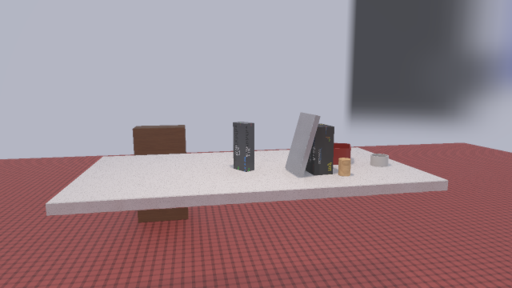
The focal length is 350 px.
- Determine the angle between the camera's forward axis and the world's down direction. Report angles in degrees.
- 81°
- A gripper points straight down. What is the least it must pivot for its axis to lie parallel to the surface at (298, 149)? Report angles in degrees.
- 16°
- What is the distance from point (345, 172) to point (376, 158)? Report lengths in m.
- 0.176m
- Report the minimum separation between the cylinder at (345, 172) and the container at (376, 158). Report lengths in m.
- 0.146m
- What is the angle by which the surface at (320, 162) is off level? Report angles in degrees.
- 90°
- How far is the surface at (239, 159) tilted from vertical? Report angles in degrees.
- 0°
